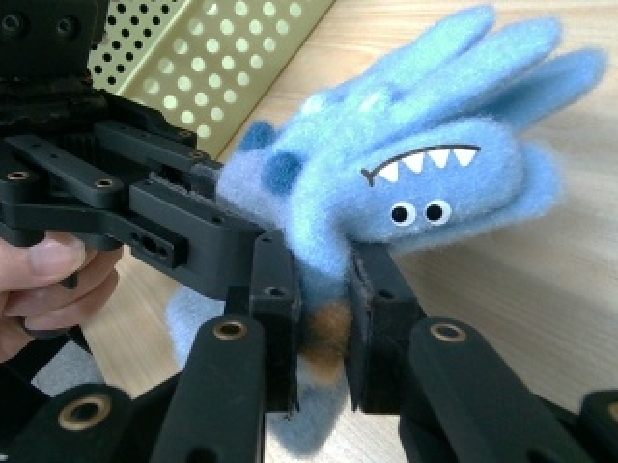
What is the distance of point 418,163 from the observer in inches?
3.54

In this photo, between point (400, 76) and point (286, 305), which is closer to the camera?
point (286, 305)

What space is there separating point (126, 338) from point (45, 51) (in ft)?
0.621

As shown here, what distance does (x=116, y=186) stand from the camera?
117mm

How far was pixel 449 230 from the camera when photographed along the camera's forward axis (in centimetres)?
9.8

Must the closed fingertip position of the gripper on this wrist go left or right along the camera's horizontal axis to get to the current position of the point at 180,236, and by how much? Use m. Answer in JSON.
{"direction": "left", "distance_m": 0.029}

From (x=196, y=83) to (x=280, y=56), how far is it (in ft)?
0.222

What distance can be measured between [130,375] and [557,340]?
9.00 inches

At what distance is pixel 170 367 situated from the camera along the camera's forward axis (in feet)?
0.767

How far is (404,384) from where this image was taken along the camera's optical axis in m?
0.073

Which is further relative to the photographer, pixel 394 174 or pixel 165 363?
pixel 165 363

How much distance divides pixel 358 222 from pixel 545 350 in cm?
8.9

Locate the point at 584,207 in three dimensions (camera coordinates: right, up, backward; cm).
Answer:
(9.4, 0.8, -15.3)

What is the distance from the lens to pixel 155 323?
26.2 centimetres

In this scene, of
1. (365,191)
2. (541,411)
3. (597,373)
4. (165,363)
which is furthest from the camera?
(165,363)

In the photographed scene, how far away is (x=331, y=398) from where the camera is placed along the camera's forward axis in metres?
0.090

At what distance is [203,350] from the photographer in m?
0.062

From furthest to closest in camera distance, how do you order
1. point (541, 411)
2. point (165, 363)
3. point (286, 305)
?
point (165, 363) > point (286, 305) > point (541, 411)

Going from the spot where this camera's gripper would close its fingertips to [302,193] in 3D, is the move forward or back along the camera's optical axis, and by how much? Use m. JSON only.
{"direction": "back", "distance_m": 0.018}

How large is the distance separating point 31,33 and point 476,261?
0.606 feet

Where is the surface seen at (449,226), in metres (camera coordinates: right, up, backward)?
(0.031, 0.001, -0.097)

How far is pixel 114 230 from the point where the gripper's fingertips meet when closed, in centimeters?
5.6

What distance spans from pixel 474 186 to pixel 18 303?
6.97 inches

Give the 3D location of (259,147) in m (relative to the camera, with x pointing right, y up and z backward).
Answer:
(-0.014, 0.023, -0.115)

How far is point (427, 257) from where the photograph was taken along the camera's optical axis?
0.581ft

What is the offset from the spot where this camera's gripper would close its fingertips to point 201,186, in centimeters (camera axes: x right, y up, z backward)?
(-3.7, 2.5, -3.4)

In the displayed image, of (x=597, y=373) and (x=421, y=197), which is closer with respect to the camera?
(x=421, y=197)
